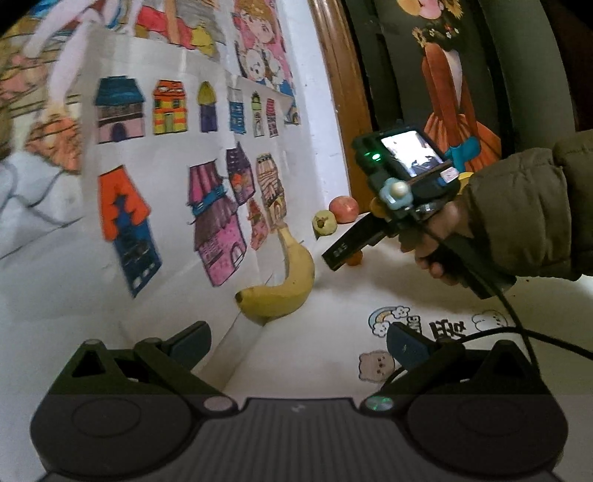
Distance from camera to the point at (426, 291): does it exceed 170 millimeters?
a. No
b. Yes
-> b
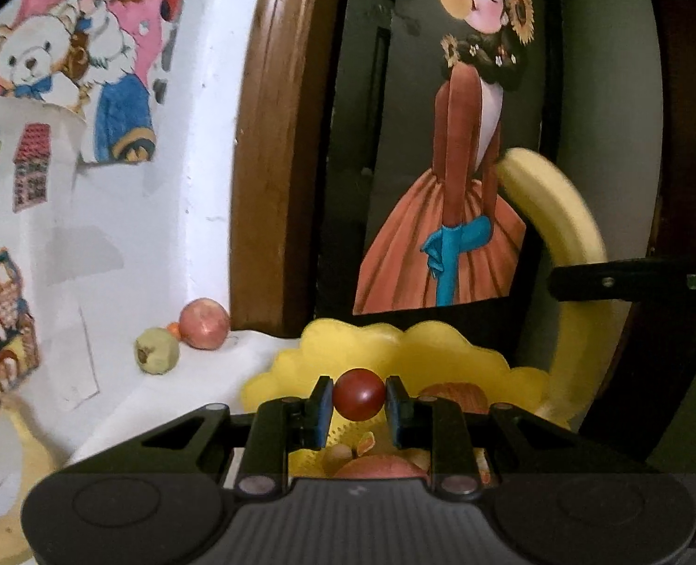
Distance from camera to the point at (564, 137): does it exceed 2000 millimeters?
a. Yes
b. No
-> b
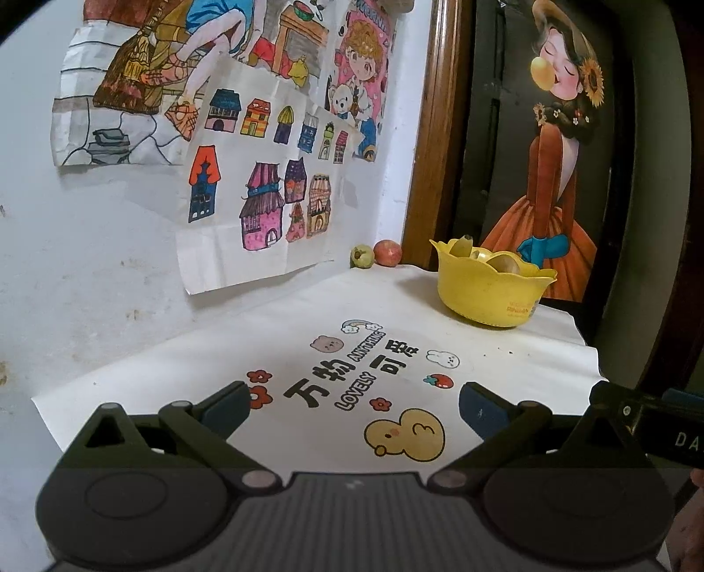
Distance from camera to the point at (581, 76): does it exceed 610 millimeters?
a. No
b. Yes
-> b
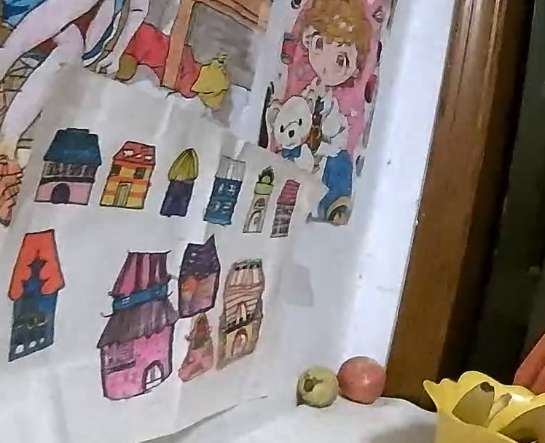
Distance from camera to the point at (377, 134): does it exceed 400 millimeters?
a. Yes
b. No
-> a
